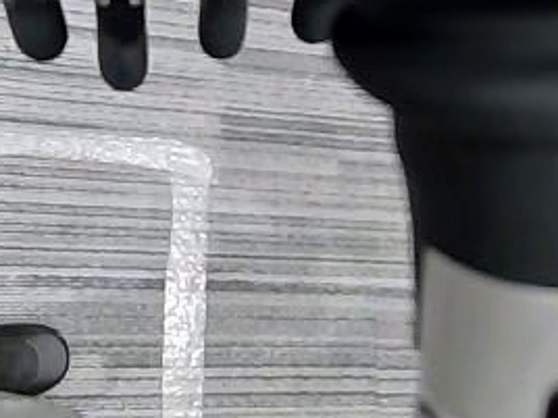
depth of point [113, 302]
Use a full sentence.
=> Point [113, 302] has a depth from the camera of 0.554 m.
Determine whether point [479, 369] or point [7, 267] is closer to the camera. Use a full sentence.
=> In the comparison between point [479, 369] and point [7, 267], the closer to the camera is point [479, 369].
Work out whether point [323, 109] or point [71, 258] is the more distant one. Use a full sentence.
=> In this photo, of point [323, 109] and point [71, 258], the more distant one is point [323, 109].
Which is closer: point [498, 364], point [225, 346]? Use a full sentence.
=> Between point [498, 364] and point [225, 346], the lens is nearest to point [498, 364].
